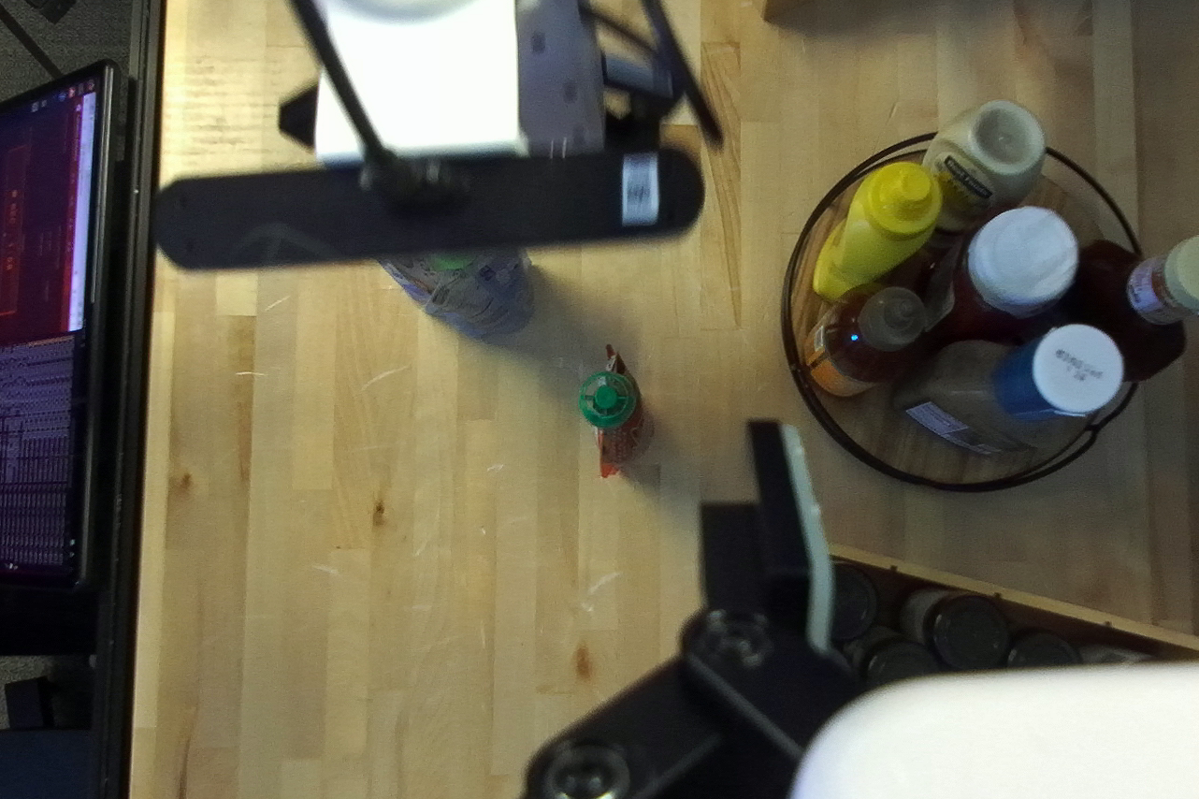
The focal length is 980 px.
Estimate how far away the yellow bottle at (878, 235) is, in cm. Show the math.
Real size ≈ 4.1 cm
Opposite edges: (846, 216), (910, 255)
Size in pixels = √((910 − 846)² + (255 − 216)²) = 75 px
Depth = focal length × real size ÷ size in pixels = 980 × 4.1 ÷ 75 = 53.6 cm
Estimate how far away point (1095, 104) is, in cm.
70.2
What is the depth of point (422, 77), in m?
0.31
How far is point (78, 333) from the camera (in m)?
0.67
